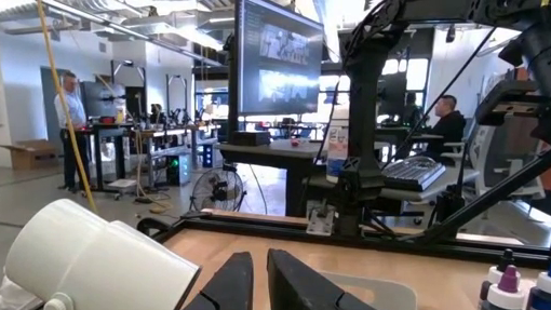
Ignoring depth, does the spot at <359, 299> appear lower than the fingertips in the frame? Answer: yes
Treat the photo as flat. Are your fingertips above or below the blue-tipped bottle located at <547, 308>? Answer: above
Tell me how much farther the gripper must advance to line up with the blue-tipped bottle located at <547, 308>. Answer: around 8.3 inches
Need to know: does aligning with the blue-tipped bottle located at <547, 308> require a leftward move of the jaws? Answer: no
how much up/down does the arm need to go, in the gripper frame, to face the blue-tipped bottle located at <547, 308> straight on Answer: 7.1 inches down
